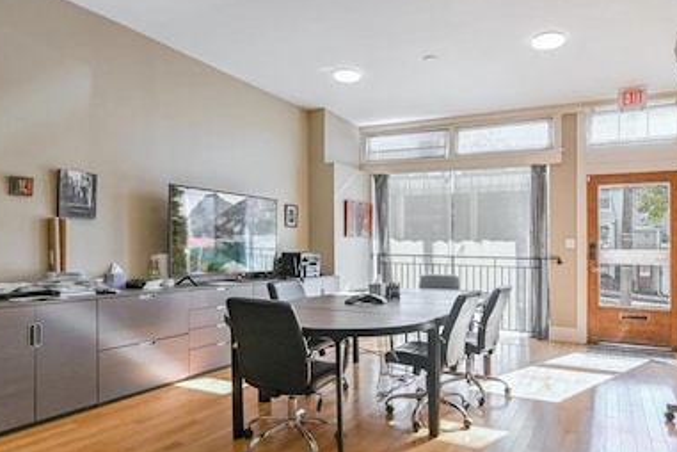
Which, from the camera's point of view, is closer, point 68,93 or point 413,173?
point 68,93

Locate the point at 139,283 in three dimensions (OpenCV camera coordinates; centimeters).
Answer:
(-160, 49, 403)

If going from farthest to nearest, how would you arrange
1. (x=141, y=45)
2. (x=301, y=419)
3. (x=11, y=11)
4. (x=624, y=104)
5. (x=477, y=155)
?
(x=477, y=155) → (x=624, y=104) → (x=141, y=45) → (x=11, y=11) → (x=301, y=419)

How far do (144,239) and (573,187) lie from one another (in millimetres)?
4842

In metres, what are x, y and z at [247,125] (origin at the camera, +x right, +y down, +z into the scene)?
(-0.99, -1.09, 5.62)

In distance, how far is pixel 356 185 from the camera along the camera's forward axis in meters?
6.90

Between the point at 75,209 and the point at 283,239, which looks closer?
the point at 75,209

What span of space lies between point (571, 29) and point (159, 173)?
148 inches

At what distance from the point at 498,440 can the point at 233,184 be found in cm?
380

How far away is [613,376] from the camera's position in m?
4.06

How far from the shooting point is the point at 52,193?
147 inches

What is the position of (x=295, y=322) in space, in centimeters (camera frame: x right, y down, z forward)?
(-21, 50, 242)

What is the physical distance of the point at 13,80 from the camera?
3574 millimetres

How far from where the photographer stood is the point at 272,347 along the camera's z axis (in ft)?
8.23

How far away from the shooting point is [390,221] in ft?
23.3

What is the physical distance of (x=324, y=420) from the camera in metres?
2.87

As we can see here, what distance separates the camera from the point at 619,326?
17.9 ft

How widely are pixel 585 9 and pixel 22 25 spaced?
4046mm

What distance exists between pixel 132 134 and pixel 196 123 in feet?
2.45

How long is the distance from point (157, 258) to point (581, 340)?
192 inches

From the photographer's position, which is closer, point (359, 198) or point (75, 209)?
point (75, 209)

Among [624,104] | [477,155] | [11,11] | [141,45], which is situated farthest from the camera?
[477,155]

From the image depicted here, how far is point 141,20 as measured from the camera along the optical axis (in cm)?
418
